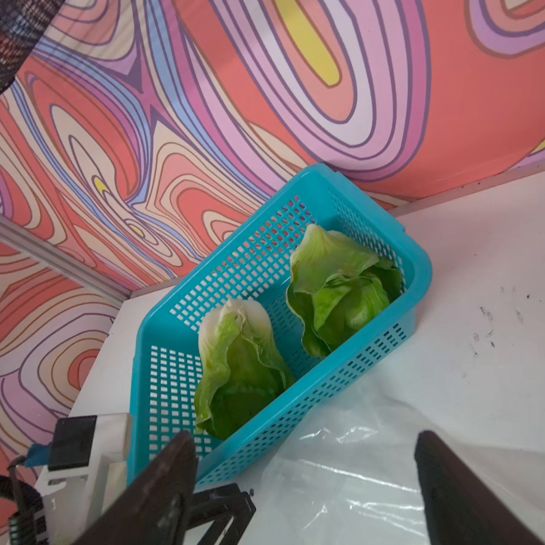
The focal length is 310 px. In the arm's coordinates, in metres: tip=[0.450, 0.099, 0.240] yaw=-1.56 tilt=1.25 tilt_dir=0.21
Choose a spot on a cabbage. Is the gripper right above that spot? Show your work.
Cabbage: at (344, 286)
Going straight down, the gripper lands at: (452, 521)
Error right in the picture ≈ -0.026 m
Error up in the picture ≈ 0.152 m
Picture right, in the arm's axes = (cos(yaw), sin(yaw)) = (cos(-1.56), sin(-1.56)) = (0.011, -1.000)
Picture up, in the arm's axes = (-sin(yaw), cos(yaw)) = (1.000, 0.011)
Move = error right * picture right + error up * picture up = -0.026 * (0.011, -1.000) + 0.152 * (1.000, 0.011) = (0.152, 0.028) m
New position = tip + move = (0.450, 0.099) + (0.152, 0.028) = (0.602, 0.127) m
Distance to move = sqrt(0.152^2 + 0.028^2) = 0.155 m
Lined up (within 0.02 m)? 0.155 >= 0.02, so no
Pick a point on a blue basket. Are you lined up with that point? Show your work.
Blue basket: at (244, 270)
Going straight down, the gripper lands at: (452, 521)
Error right in the picture ≈ -0.202 m
Error up in the picture ≈ 0.286 m
Picture right, in the arm's axes = (cos(yaw), sin(yaw)) = (cos(-1.56), sin(-1.56)) = (0.011, -1.000)
Picture up, in the arm's axes = (-sin(yaw), cos(yaw)) = (1.000, 0.011)
Move = error right * picture right + error up * picture up = -0.202 * (0.011, -1.000) + 0.286 * (1.000, 0.011) = (0.284, 0.205) m
New position = tip + move = (0.450, 0.099) + (0.284, 0.205) = (0.734, 0.304) m
Distance to move = sqrt(0.284^2 + 0.205^2) = 0.350 m
Lined up (within 0.02 m)? 0.350 >= 0.02, so no
